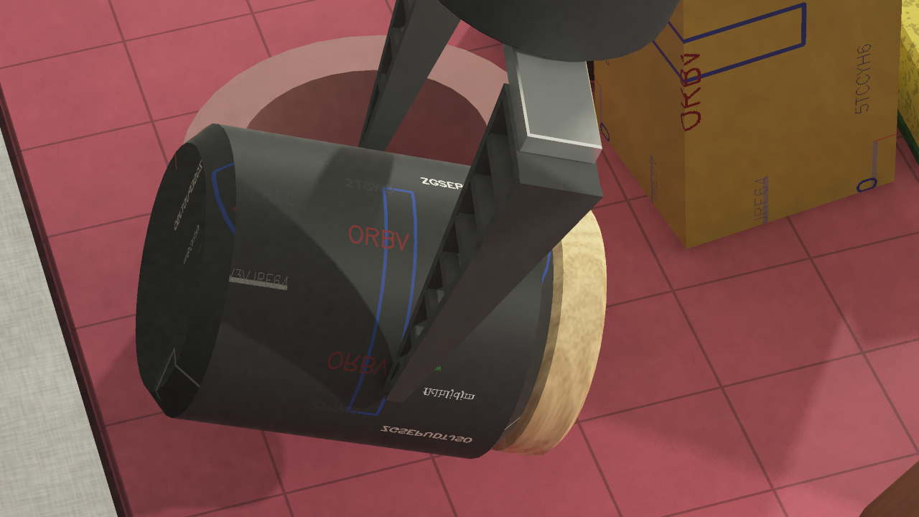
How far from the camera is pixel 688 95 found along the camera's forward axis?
40.34 inches

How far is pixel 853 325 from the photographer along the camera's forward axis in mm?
1037

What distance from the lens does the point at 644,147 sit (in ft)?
3.520

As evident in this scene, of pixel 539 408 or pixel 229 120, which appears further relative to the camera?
pixel 229 120

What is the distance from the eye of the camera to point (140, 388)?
103.3cm

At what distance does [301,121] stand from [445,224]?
0.189 m

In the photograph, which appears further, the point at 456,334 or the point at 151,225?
the point at 151,225

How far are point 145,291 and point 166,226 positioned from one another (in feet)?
0.072

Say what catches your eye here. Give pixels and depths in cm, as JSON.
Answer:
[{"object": "jar", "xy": [333, 296], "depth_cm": 87.3}]

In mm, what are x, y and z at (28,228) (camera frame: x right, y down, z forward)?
(-277, -19, 2226)

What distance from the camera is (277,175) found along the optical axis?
2.881 ft

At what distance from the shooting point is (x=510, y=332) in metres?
0.888

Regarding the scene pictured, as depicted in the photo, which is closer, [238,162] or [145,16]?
[238,162]

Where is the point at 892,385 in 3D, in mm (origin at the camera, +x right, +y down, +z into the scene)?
(127, 37, 1017)

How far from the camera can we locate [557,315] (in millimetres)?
896

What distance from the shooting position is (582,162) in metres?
0.796

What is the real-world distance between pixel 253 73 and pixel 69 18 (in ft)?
0.415

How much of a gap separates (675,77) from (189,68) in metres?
0.194
